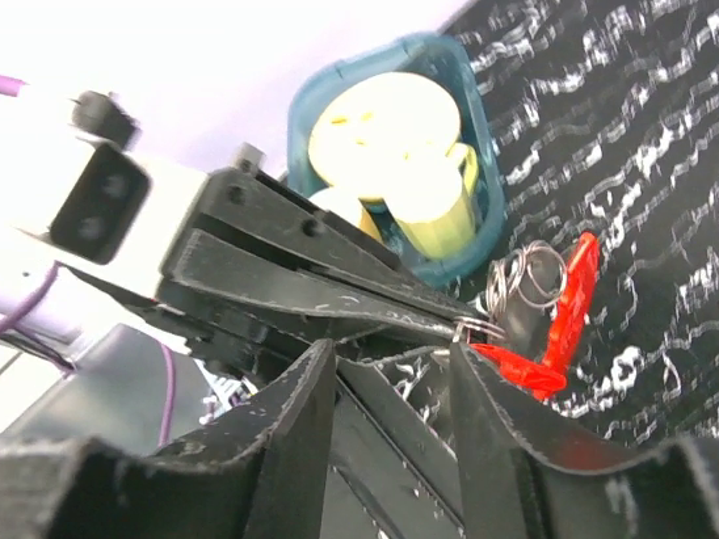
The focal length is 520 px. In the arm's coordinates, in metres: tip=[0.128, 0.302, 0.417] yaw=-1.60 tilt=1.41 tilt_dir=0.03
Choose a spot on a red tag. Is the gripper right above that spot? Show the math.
Red tag: at (583, 281)
Going straight down, the gripper lands at: (547, 510)
Gap right in the image ~ 0.059 m
Gap up in the image ~ 0.064 m
Image right, in the arm's axes = (cos(yaw), sin(yaw)) = (cos(-1.60), sin(-1.60)) = (-0.029, -1.000)
Image up, in the arm's axes = (-sin(yaw), cos(yaw)) = (1.000, -0.029)
Move = gap right * image right + gap up * image up = 0.059 * (-0.029, -1.000) + 0.064 * (1.000, -0.029) = (0.062, -0.061) m
Goal = tip + move = (0.128, 0.302) + (0.062, -0.061) = (0.190, 0.241) m
Length of the move = sqrt(0.062**2 + (-0.061)**2) = 0.087 m
Lined up (within 0.02 m)? 0.087 >= 0.02, so no
